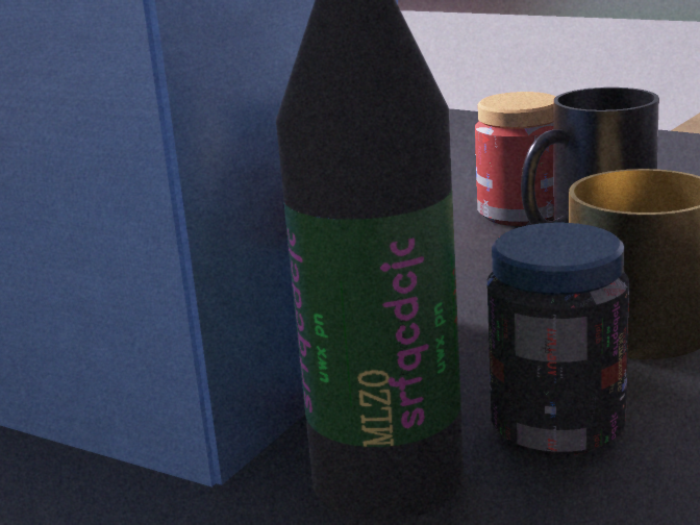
closer: the spot at pixel (x=165, y=294) or the mug seen at (x=658, y=252): The spot at pixel (x=165, y=294)
depth to the jar seen at (x=558, y=338): 51.3 cm
sensor-to-spot at pixel (x=242, y=457) distance: 55.4 cm
depth margin the spot at pixel (x=460, y=133) over the spot at pixel (x=498, y=135): 30.5 cm
the spot at pixel (x=176, y=81) distance from viewpoint: 47.2 cm
depth to the spot at pixel (x=436, y=363): 48.4 cm
measured distance the jar seen at (x=558, y=338) to the mug seen at (x=658, y=252): 12.8 cm
